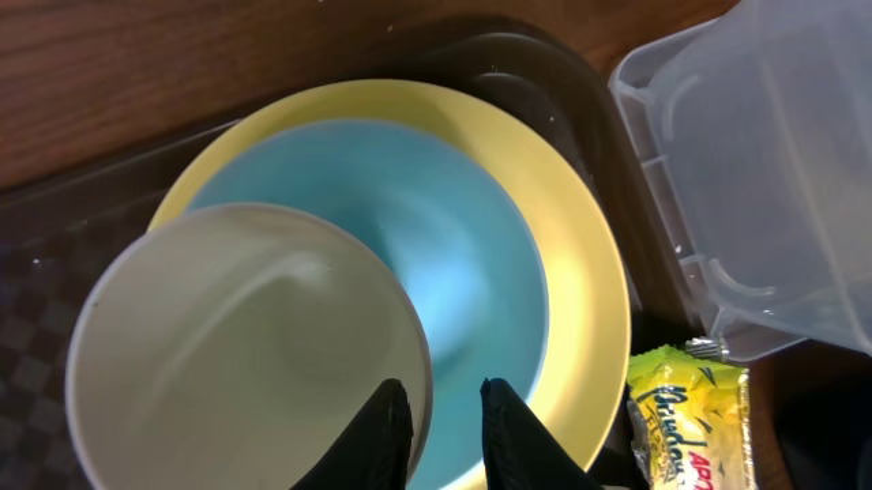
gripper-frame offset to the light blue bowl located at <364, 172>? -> 25 millimeters to the left / 28 millimeters up / 76 millimeters forward
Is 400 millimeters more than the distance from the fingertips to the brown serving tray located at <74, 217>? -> yes
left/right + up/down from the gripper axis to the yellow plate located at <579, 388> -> 56 millimeters to the right / 54 millimeters down
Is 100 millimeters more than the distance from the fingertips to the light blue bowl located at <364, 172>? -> yes
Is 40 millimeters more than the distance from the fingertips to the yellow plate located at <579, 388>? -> no
